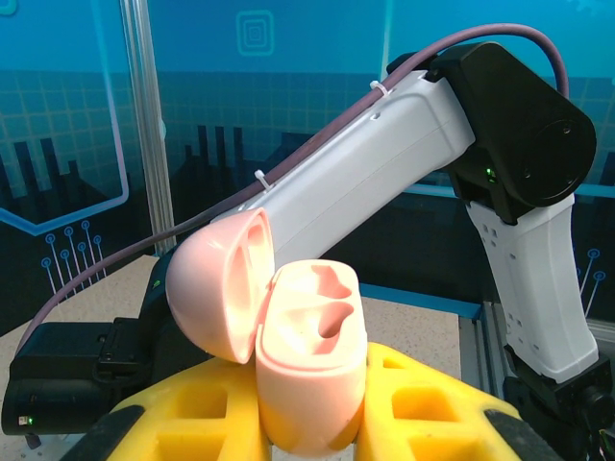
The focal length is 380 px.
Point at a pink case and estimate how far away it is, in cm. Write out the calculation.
Pixel: (300, 314)
Endpoints: (207, 226), (360, 415)
Span in the image = sqrt((360 - 207)^2 + (415 - 226)^2) = 243 px
Physical span: about 4.4 cm
Depth = focal length * physical span / span in the image = 380 * 4.4 / 243 = 6.9 cm
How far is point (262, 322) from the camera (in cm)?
7.2
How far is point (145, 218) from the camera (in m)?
0.874
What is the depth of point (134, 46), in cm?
74.9
